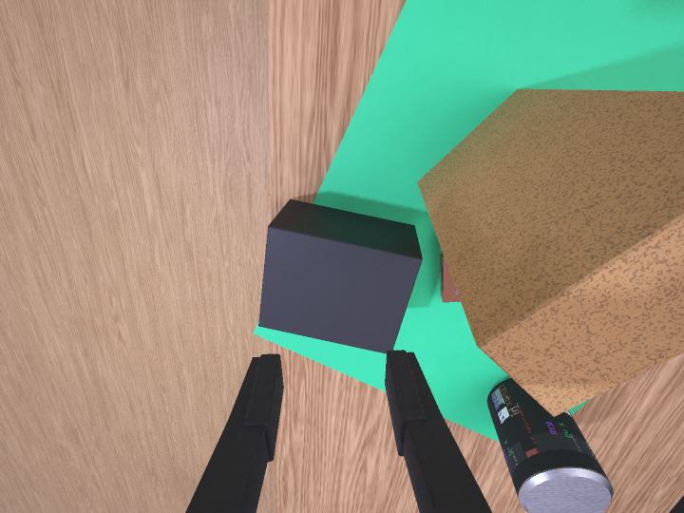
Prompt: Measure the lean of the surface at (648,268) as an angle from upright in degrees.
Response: 90

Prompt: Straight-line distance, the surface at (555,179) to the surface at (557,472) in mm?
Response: 265

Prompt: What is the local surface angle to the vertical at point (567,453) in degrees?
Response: 0

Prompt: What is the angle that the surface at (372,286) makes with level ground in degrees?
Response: 0

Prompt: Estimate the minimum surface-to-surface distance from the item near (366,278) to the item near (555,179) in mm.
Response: 28

